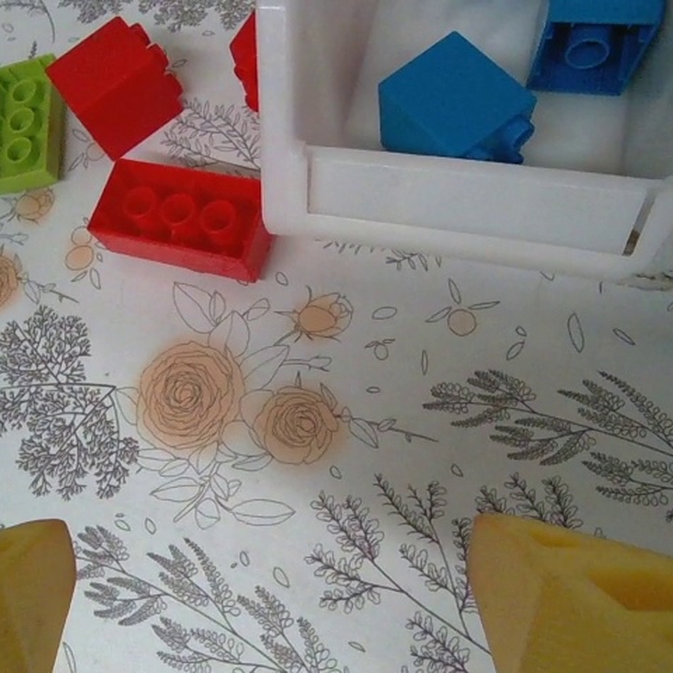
Input: Reading the photo as a north-up map, which of the red lego near (187,218) or the blue lego near (449,104) would you reach first when walking in from its southern edge? Return JSON.
Output: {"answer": "the red lego"}
Input: Scanning this photo from top to bottom, which of the red lego near (187,218) or the blue lego near (449,104) do you reach last? Return JSON.
Output: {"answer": "the red lego"}
Input: Suppose the arm on whichever side of the frame is closer handles the blue lego near (449,104). Is that the right-side arm? Return JSON.
Output: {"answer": "yes"}
Input: If we keep only the pixel columns to the left of the blue lego near (449,104)'s center, is the red lego near (187,218)'s center kept? Return JSON.
Output: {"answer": "yes"}
